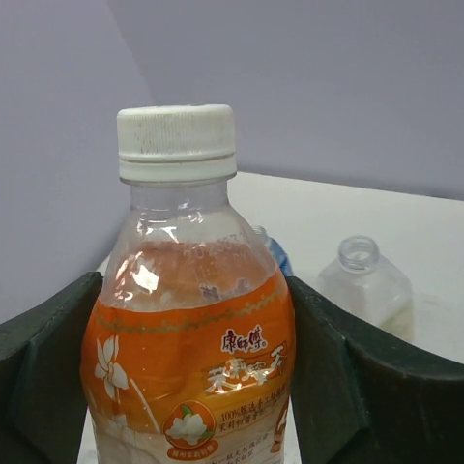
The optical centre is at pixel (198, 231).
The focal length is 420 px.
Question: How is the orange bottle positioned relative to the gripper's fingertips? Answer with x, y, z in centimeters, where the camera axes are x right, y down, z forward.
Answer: [0.1, 0.7, -5.3]

